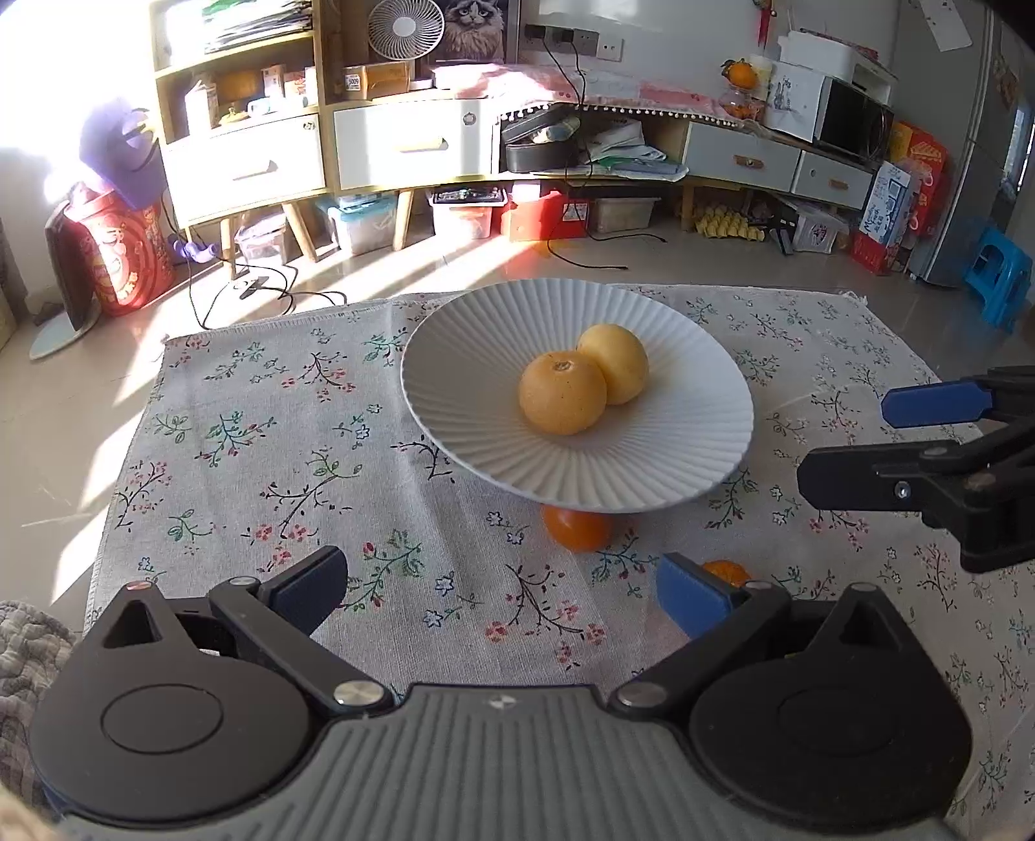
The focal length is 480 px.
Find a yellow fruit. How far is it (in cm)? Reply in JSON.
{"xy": [620, 354], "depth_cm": 27.8}
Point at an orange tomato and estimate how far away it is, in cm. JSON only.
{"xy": [576, 530], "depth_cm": 23.2}
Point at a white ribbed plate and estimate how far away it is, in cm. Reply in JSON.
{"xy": [659, 451], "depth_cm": 26.4}
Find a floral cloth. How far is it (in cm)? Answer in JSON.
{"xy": [278, 439], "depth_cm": 27.5}
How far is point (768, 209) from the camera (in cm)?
137.7
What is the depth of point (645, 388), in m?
0.310
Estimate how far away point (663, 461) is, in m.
0.252
